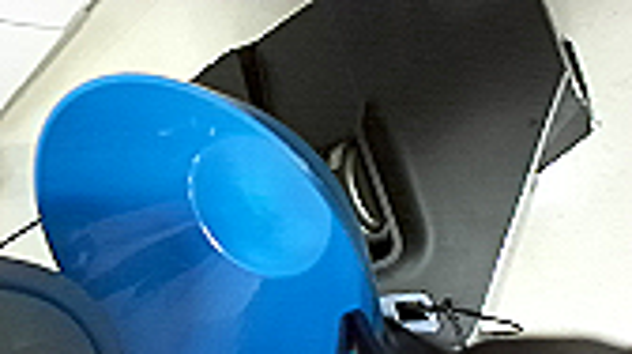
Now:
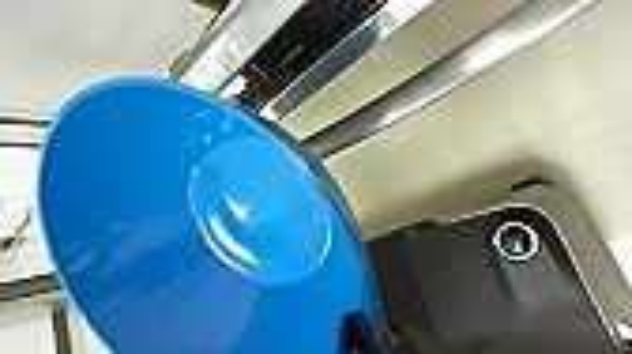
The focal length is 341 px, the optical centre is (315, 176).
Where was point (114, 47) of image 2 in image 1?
out of view
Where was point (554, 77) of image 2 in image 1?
out of view
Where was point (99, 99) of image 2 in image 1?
moved
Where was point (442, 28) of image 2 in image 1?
out of view
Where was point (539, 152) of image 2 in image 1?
out of view
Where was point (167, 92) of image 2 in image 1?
moved
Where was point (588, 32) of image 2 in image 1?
out of view
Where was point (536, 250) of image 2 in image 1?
out of view
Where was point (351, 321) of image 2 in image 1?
on the gripper
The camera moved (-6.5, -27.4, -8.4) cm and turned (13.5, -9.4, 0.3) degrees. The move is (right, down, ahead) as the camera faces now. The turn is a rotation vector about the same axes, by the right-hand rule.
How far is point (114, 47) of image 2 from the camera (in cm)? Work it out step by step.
Match in image 1: out of view, so can't triangulate
Estimated depth ≈ 66.4 cm
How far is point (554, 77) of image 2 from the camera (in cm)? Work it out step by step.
Match in image 1: out of view, so can't triangulate
Estimated depth ≈ 70.2 cm
